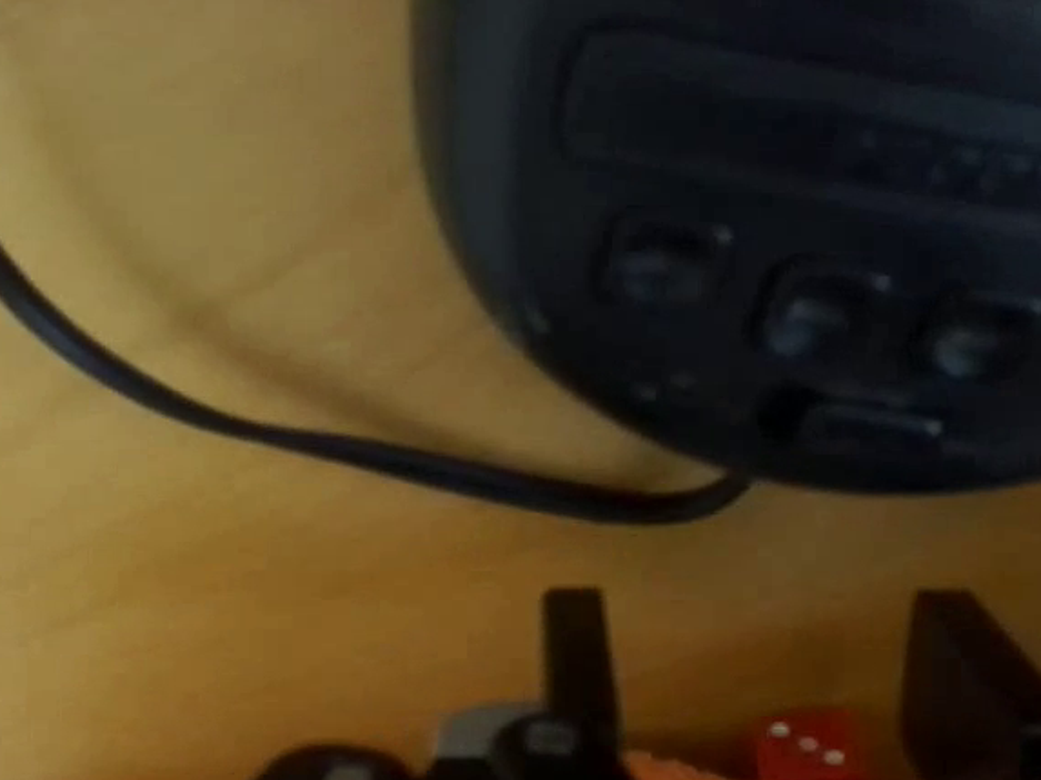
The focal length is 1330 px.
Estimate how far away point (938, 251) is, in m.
0.119
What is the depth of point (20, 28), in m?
0.147
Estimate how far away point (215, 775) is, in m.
0.219
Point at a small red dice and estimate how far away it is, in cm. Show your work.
Position in the image: (807, 739)
Edges: (754, 758), (865, 758)
Apparent size = 865 − 754 = 111 px
True size ≈ 1.7 cm
Distance from the camera = focal length × true size / apparent size = 1330 × 1.7 / 111 = 20.4 cm
